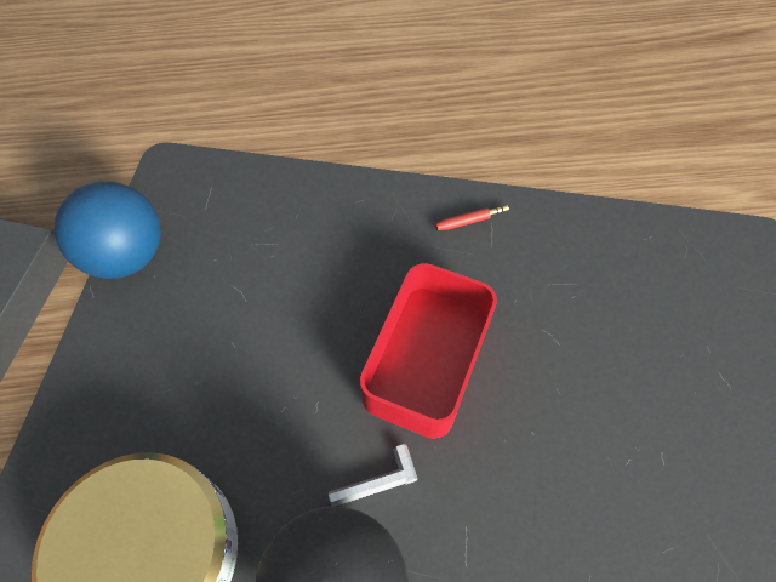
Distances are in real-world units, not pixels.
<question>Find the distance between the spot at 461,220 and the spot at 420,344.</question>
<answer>9 cm</answer>
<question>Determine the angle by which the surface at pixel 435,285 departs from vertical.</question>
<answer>1°</answer>
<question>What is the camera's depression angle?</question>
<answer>62°</answer>
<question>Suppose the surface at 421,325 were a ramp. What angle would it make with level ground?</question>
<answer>0°</answer>
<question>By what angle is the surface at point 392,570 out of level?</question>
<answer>54°</answer>
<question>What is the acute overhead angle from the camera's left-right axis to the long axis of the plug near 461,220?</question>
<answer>18°</answer>
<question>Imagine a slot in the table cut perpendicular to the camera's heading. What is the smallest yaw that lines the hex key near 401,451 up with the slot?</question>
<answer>18°</answer>
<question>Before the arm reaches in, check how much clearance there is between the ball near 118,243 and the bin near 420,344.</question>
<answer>14 cm</answer>
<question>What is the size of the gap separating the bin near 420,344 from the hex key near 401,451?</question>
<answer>1 cm</answer>
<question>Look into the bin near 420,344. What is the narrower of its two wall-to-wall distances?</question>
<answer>5 cm</answer>
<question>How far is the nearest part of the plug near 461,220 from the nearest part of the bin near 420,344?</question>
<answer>4 cm</answer>
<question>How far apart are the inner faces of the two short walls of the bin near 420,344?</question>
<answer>8 cm</answer>
